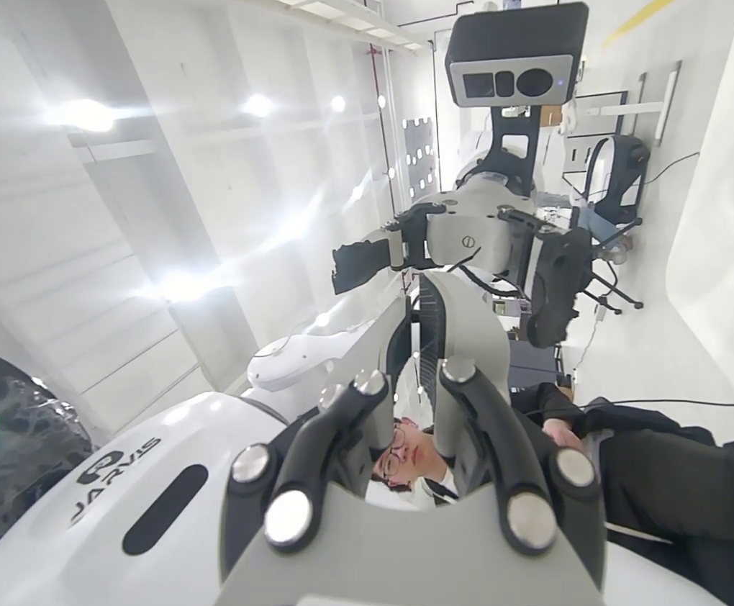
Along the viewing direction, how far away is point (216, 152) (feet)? 12.5
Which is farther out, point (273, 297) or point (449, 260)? point (273, 297)
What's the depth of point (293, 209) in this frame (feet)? 15.3
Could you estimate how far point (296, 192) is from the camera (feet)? 15.3
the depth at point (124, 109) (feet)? 11.0
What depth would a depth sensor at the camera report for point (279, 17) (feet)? 13.7
